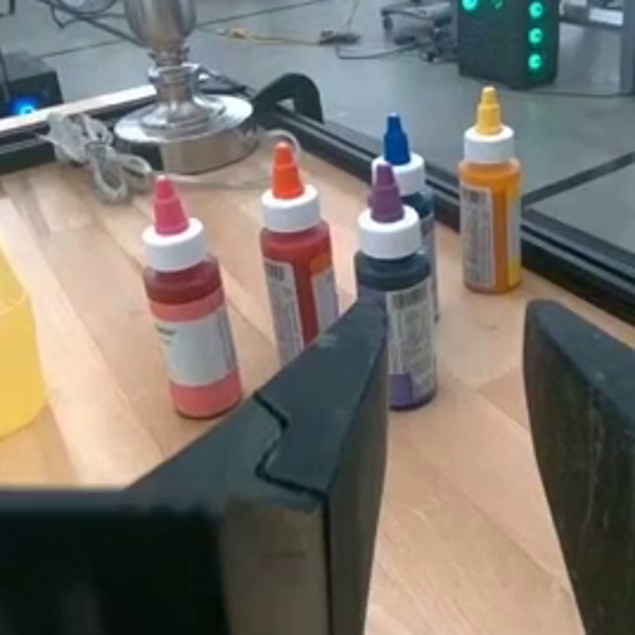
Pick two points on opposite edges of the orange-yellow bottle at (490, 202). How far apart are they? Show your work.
Real size ≈ 12.1 cm
Edge pixels: (490, 88), (490, 292)
Size in pixels = 292 − 88 = 204 px
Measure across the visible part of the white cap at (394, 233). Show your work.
Real size ≈ 2.7 cm
Edge pixels: (358, 233), (420, 233)
Size in pixels = 420 − 358 = 62 px
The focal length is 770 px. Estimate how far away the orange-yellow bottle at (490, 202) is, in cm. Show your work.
Depth = focal length × real size / size in pixels = 770 × 12.1 / 204 = 45.7 cm
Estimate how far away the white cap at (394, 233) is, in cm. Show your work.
Depth = focal length × real size / size in pixels = 770 × 2.7 / 62 = 33.5 cm
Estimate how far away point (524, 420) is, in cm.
35.8
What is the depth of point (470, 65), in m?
4.276
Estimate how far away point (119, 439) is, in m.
0.367
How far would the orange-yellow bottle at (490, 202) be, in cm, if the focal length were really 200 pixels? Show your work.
Depth = focal length × real size / size in pixels = 200 × 12.1 / 204 = 11.9 cm
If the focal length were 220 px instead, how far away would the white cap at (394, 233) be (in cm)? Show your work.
Depth = focal length × real size / size in pixels = 220 × 2.7 / 62 = 9.6 cm
